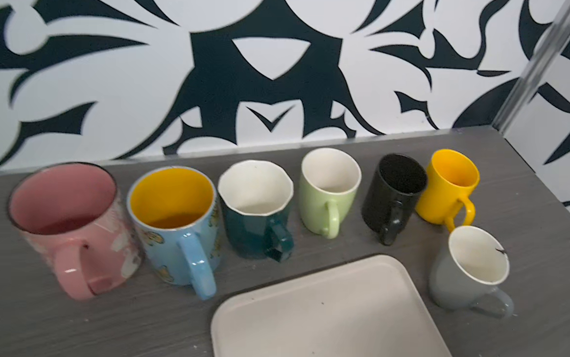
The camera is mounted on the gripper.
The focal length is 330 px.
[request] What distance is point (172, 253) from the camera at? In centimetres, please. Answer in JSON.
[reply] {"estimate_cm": 37.9}
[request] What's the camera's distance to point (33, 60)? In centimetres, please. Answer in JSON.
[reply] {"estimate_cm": 49.1}
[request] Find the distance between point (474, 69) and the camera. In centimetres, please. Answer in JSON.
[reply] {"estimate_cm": 65.9}
